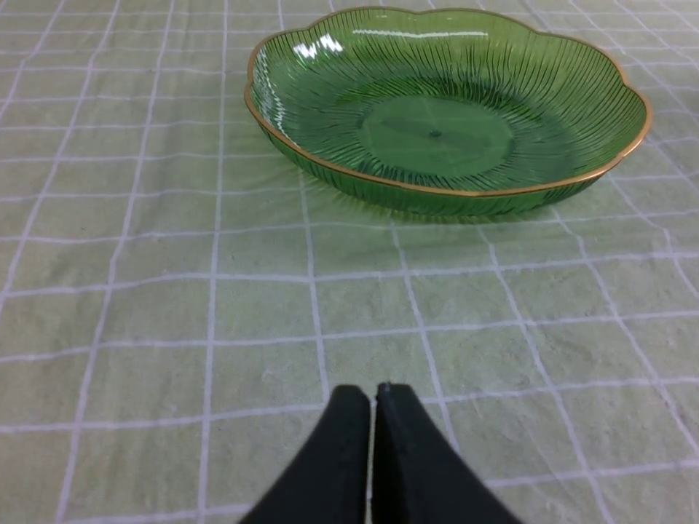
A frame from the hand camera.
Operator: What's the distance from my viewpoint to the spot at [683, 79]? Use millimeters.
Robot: Its depth is about 532 mm.
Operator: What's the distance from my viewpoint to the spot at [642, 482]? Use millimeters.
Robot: Its depth is about 250 mm.
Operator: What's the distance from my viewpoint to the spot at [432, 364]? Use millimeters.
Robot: Its depth is about 290 mm.
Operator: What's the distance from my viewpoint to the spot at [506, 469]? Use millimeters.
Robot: Its depth is about 252 mm.
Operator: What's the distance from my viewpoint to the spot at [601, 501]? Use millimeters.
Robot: Its depth is about 243 mm.
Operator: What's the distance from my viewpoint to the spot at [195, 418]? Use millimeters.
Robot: Its depth is about 264 mm.
